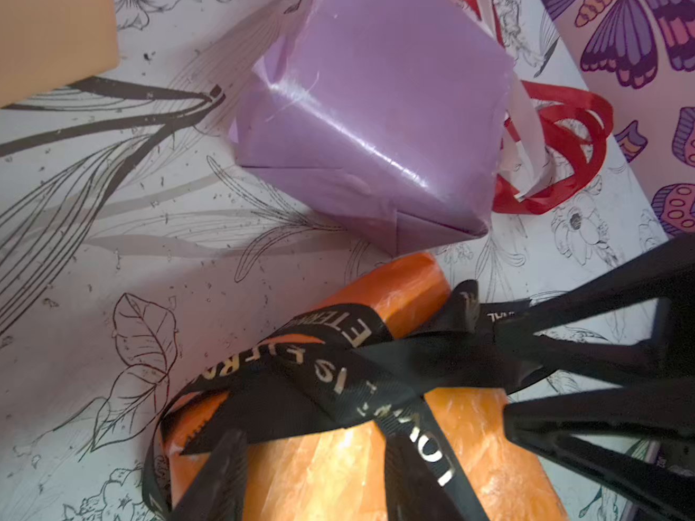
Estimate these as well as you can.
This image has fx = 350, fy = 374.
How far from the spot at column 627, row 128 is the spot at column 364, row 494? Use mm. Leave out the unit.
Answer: 574
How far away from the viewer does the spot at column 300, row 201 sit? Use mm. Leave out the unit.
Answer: 230
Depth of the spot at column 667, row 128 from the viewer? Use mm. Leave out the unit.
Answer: 473
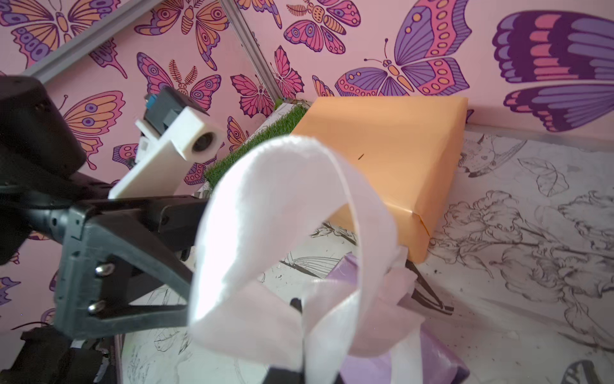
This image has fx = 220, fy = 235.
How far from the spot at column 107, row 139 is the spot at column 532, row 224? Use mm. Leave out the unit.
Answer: 861
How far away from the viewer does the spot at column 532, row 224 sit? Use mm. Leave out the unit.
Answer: 270
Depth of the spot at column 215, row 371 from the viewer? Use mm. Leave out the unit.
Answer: 333
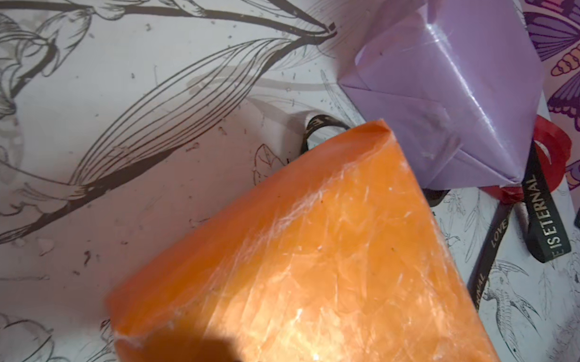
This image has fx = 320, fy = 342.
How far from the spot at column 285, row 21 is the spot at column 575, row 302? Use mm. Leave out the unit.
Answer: 551
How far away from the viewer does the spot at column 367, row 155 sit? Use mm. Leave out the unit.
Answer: 138
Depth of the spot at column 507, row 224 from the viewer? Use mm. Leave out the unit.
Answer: 409
